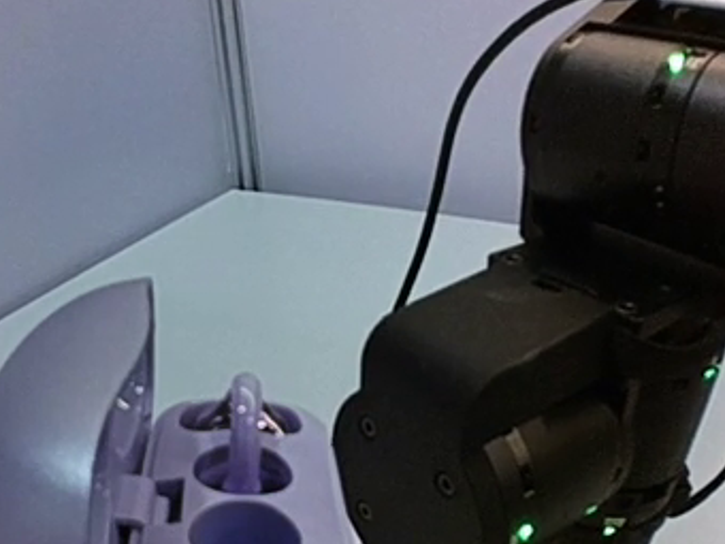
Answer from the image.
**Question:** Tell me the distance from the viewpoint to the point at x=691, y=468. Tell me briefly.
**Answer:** I'd estimate 0.445 m.

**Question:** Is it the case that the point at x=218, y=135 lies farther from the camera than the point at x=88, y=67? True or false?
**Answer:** true

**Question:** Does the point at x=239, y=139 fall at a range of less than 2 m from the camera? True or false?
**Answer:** true

